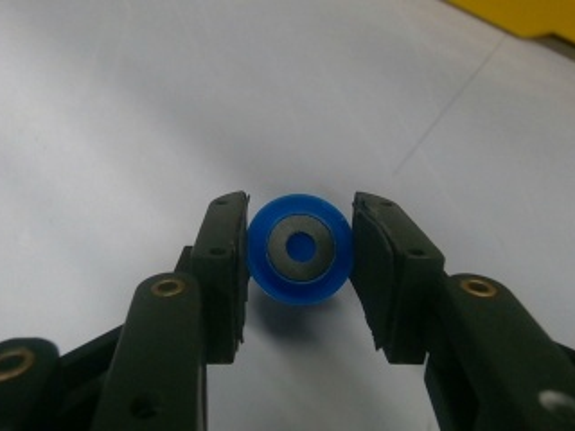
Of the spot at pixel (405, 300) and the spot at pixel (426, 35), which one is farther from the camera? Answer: the spot at pixel (426, 35)
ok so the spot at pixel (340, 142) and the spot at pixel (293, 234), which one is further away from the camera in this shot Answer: the spot at pixel (340, 142)
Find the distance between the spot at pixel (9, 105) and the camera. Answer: 5.6 inches
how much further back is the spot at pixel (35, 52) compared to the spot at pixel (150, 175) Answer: 0.8 inches
